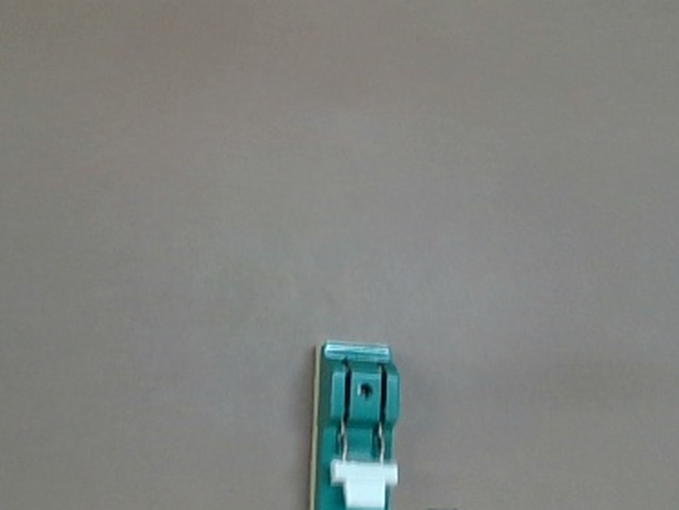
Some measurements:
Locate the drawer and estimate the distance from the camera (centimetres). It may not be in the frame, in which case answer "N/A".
N/A

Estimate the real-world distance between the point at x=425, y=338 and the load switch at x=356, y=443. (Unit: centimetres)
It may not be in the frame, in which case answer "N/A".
9.3 centimetres

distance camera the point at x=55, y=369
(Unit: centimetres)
41.4 centimetres

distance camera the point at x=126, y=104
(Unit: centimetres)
45.7 centimetres

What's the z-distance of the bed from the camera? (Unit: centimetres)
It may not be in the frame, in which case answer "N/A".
N/A

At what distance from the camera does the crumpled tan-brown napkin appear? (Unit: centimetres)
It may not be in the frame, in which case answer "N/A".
N/A

